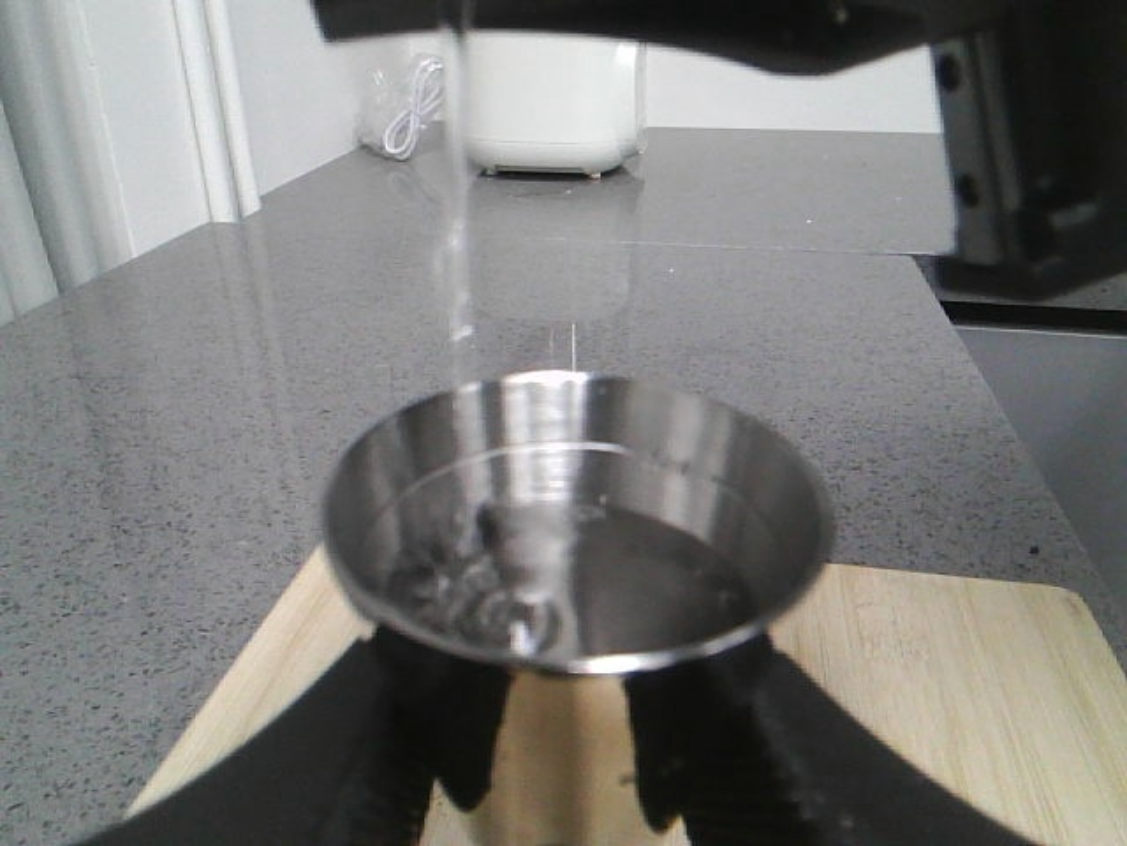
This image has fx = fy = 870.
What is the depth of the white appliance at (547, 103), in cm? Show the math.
Actual span ≈ 19.4 cm
Edge pixels: (467, 101), (643, 107)
Span in pixels = √((643 - 467)² + (107 - 101)²) = 176 px
Depth = focal length · actual span / span in pixels = 870 · 19.4 / 176 = 95.9 cm
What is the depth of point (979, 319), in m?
0.74
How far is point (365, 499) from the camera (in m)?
0.10
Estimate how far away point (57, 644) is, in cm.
31.2
